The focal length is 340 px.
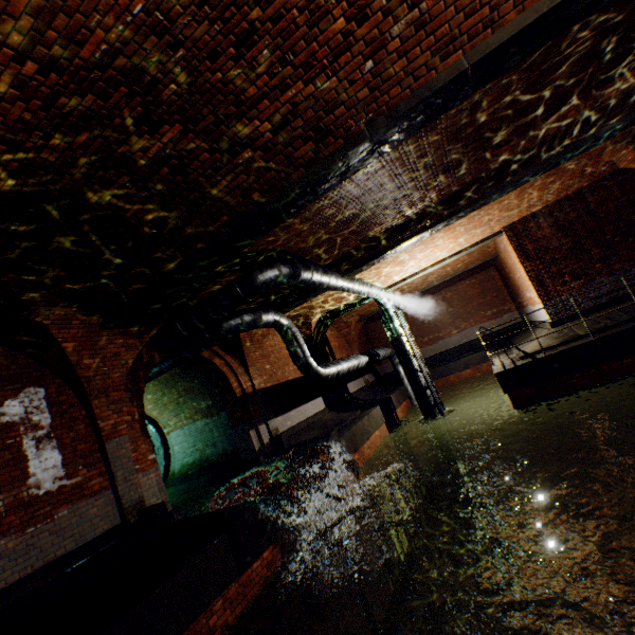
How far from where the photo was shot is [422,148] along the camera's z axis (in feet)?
19.1

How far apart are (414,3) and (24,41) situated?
129 inches

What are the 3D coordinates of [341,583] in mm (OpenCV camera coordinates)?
(577, 6307, 7883)

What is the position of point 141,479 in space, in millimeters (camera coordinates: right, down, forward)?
(-3682, 3414, 7101)

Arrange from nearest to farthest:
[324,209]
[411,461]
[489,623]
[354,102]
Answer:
[354,102]
[324,209]
[489,623]
[411,461]

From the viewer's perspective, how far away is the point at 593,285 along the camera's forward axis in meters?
11.1

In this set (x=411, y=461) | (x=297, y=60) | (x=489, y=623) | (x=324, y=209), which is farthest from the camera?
(x=411, y=461)

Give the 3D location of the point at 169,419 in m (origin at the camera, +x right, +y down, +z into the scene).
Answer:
(-5.62, 3.92, 12.97)

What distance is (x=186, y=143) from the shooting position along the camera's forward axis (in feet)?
12.7

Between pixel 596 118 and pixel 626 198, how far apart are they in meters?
5.75

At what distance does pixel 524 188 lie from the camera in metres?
10.2

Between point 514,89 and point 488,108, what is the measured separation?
403mm

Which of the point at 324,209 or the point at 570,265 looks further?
the point at 570,265

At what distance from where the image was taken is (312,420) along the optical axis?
13.5 meters

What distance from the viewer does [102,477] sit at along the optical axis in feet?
21.7

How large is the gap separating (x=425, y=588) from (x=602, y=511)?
209 inches

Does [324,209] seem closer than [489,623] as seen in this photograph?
Yes

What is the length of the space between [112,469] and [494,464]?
54.4ft

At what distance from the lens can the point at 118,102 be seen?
322cm

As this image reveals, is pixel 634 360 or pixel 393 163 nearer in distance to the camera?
pixel 393 163

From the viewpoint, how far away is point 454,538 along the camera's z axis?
1147 centimetres

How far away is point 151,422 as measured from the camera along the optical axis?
42.9 ft

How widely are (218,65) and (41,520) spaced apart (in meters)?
7.19
